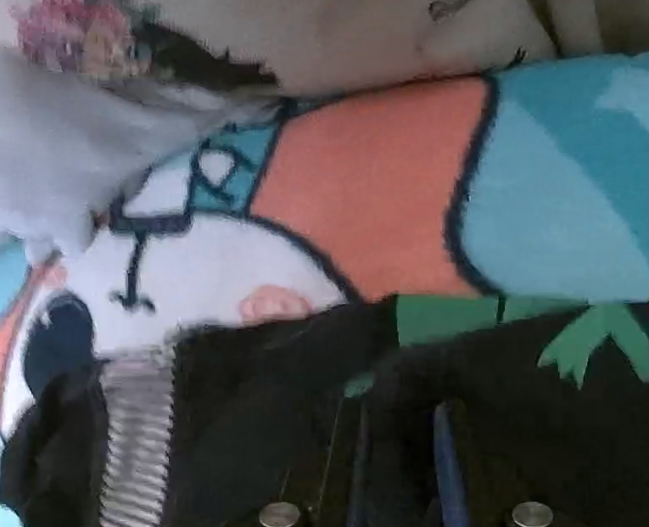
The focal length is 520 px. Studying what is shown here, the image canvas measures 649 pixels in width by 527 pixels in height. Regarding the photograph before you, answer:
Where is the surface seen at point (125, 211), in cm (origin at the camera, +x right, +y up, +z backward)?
(-15.4, 4.0, -38.2)

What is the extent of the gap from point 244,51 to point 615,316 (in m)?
0.204

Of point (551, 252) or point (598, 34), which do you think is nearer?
point (551, 252)

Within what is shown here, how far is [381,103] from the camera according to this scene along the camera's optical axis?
0.967 feet

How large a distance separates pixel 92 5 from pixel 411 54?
0.532ft

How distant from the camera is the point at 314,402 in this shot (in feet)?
0.697

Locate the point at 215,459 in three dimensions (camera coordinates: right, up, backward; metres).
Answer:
(-0.051, -0.088, -0.222)

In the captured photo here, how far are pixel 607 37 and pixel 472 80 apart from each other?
8.9 cm

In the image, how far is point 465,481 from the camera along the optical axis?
0.083 metres

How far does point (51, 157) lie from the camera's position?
1.130 ft

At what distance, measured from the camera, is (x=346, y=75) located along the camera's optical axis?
0.903 ft

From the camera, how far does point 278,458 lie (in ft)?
0.678

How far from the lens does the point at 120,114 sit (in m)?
0.339

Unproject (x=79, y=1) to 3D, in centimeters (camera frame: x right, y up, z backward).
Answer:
(-11.6, 11.9, -20.0)

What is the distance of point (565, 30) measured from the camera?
0.257 metres

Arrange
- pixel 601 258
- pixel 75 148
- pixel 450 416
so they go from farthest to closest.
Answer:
pixel 75 148
pixel 601 258
pixel 450 416

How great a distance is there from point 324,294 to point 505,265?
0.088m

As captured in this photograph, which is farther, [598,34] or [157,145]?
[157,145]

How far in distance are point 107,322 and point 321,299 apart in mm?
171

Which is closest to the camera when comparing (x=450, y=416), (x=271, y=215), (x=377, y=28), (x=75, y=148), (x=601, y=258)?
(x=450, y=416)

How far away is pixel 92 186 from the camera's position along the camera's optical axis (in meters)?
0.372

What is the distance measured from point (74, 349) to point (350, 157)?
9.26 inches

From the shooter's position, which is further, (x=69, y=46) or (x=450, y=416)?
(x=69, y=46)
